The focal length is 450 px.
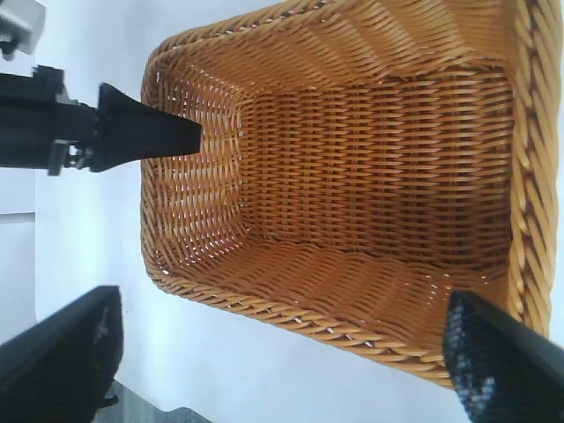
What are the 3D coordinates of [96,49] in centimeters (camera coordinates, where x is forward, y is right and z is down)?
(54.7, -22.4, -19.0)

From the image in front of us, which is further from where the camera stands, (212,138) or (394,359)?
(212,138)

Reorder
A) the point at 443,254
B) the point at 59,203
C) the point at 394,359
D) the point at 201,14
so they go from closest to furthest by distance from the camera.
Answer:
the point at 394,359 < the point at 443,254 < the point at 201,14 < the point at 59,203

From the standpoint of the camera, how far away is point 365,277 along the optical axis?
11.52 inches

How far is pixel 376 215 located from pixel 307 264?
60 mm

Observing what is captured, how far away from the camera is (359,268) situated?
30.4 centimetres

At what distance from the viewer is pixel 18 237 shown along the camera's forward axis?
29.20 inches

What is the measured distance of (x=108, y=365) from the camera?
0.373ft

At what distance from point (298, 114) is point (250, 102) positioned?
2.07 inches

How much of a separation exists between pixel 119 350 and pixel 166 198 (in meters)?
0.241

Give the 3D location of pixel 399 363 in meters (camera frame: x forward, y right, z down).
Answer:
(0.208, 0.052, 0.070)

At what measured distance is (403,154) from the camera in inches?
11.97

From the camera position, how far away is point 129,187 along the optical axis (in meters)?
0.534

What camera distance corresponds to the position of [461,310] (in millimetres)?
114

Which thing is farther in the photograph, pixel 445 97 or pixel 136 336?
pixel 136 336

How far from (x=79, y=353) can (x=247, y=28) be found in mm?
228

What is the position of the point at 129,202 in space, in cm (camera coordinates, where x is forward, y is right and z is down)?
(53.5, -18.1, -0.7)

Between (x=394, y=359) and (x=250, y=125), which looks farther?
(x=250, y=125)

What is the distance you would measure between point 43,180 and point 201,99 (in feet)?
1.397

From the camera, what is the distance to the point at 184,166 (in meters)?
0.364

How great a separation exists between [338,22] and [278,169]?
15.1 cm

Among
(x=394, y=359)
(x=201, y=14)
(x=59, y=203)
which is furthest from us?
(x=59, y=203)

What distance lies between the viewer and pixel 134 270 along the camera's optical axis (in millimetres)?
537
